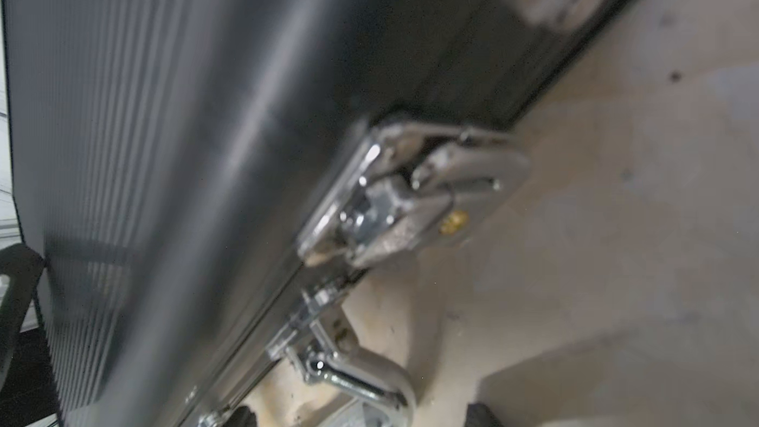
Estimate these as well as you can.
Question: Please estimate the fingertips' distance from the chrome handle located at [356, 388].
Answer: 0.7 centimetres

